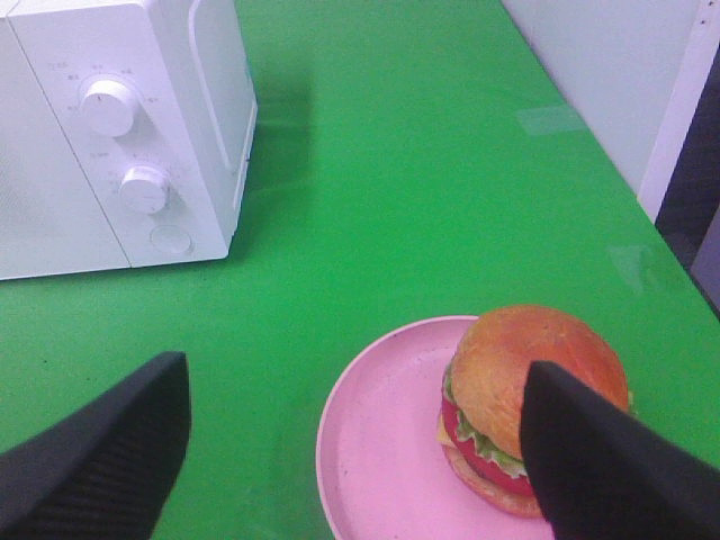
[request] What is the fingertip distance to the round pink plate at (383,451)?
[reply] roughly 29.8 cm
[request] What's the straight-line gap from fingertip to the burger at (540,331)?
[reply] Close to 23.6 cm.
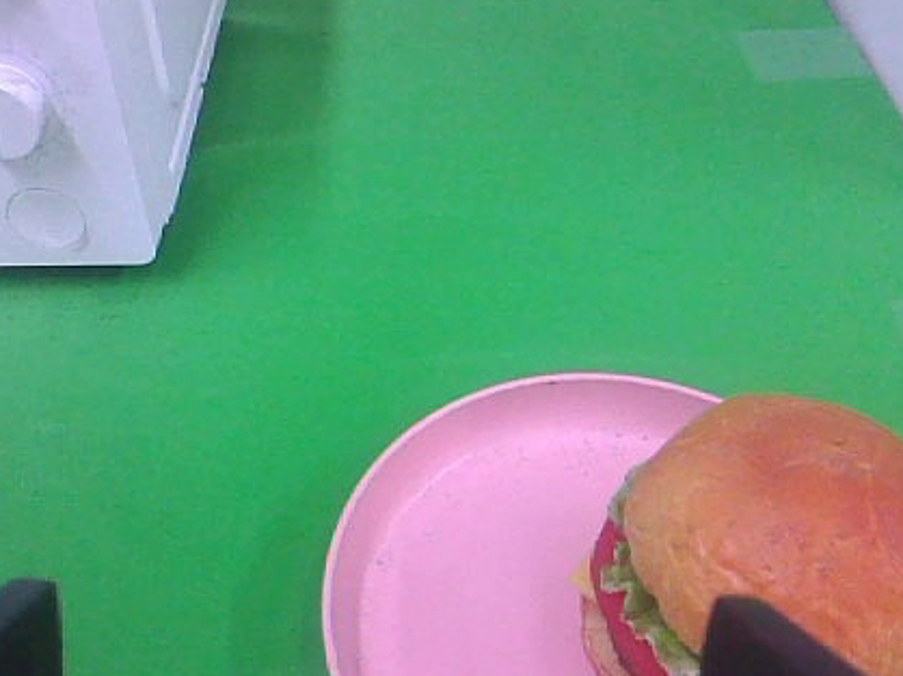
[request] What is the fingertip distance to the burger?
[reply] roughly 22.5 cm
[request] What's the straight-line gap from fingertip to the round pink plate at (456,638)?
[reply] Close to 28.2 cm.
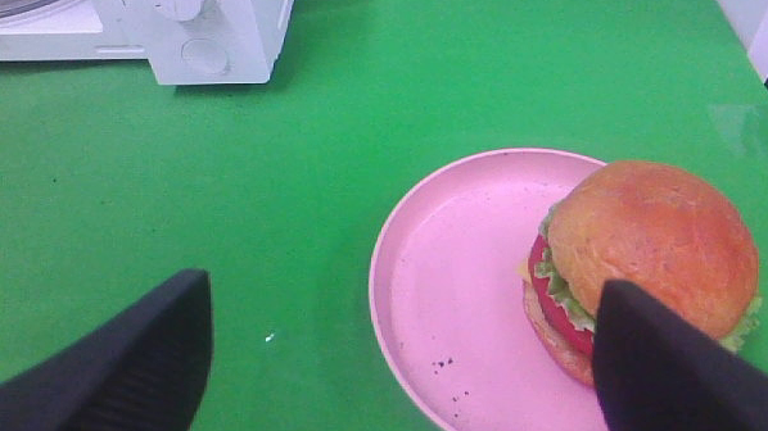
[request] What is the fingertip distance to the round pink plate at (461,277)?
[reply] roughly 29.3 cm
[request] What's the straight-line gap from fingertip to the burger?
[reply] Close to 22.7 cm.
